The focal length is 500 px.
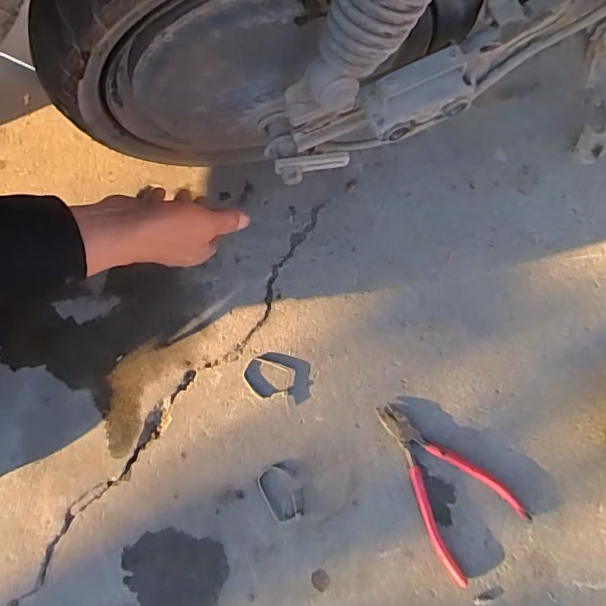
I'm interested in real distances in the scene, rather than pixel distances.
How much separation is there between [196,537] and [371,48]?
0.409m

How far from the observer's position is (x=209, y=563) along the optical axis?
44.4 centimetres

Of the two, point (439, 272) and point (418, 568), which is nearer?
point (418, 568)

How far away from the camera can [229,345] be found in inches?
19.95

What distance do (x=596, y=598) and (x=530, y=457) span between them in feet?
0.352

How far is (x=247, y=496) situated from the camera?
0.461 metres

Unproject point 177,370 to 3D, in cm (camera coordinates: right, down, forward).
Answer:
(-12.6, 6.5, 49.6)

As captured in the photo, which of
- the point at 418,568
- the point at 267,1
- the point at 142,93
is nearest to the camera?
the point at 267,1

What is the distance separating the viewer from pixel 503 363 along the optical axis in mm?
506

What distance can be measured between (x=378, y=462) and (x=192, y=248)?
0.254 metres

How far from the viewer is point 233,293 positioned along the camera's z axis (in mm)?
524

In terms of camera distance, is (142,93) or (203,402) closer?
(142,93)

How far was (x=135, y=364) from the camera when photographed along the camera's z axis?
0.498m

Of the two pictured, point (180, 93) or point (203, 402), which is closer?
point (180, 93)

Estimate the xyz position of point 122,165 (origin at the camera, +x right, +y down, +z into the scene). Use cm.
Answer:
(-21.8, -16.7, 57.5)

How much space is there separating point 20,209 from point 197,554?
319mm

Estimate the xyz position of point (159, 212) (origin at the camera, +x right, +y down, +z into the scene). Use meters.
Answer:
(-0.110, -0.070, 0.369)

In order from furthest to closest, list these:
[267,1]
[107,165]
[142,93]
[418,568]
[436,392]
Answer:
[107,165] > [436,392] > [418,568] > [142,93] > [267,1]

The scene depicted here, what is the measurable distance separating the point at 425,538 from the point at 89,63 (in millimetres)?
455

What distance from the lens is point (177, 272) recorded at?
529 millimetres

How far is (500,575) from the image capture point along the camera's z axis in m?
0.446

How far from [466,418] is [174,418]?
0.273 meters

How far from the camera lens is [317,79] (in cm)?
31.4
